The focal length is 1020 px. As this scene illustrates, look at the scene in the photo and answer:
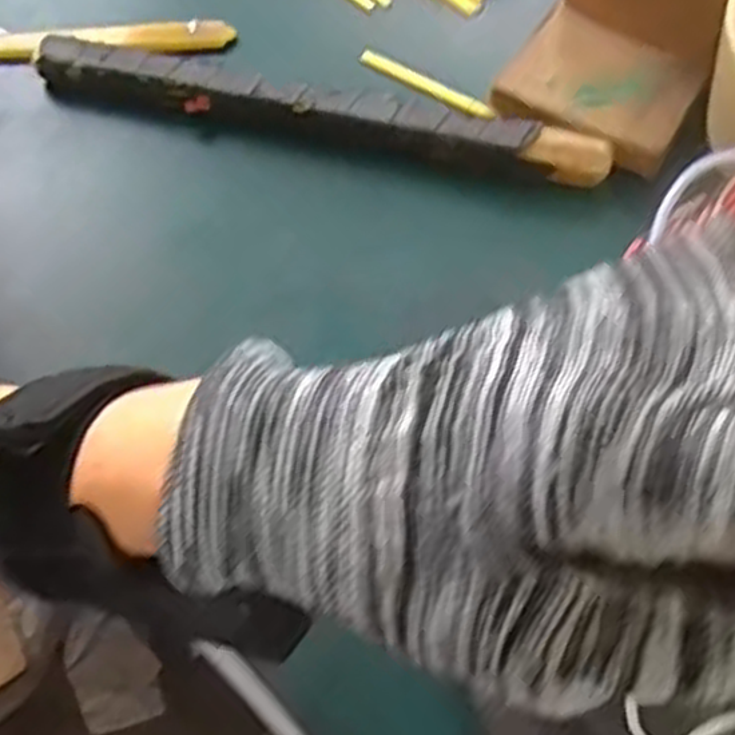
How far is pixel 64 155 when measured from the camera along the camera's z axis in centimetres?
46.4

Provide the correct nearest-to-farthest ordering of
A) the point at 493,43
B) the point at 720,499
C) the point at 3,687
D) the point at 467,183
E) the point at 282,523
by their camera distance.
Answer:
1. the point at 720,499
2. the point at 282,523
3. the point at 467,183
4. the point at 493,43
5. the point at 3,687

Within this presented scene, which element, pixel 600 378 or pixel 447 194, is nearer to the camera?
pixel 600 378

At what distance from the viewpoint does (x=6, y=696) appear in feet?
2.368

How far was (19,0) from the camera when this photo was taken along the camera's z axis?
50.7 cm

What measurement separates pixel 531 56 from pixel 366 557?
336 mm

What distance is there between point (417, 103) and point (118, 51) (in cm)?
14.3

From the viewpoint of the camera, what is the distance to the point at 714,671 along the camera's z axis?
0.172 m

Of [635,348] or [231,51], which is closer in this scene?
[635,348]

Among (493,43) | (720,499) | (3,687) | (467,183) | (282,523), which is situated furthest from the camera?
(3,687)

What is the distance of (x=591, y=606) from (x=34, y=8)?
0.450 metres

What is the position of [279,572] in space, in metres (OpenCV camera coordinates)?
(-0.017, 0.041, 0.204)

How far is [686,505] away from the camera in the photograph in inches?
6.27

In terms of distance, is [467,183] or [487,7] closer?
[467,183]

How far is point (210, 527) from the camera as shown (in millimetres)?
205

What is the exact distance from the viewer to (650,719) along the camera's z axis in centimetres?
22.2

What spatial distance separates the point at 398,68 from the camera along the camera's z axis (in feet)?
1.560

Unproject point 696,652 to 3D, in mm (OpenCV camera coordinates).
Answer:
(55, 47, 173)

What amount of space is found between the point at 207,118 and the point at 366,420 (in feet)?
0.996

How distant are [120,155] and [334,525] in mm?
322

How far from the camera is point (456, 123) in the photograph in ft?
1.452

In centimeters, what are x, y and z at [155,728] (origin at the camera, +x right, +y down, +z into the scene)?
(-21.3, 36.3, 103.9)

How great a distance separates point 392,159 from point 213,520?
0.276m
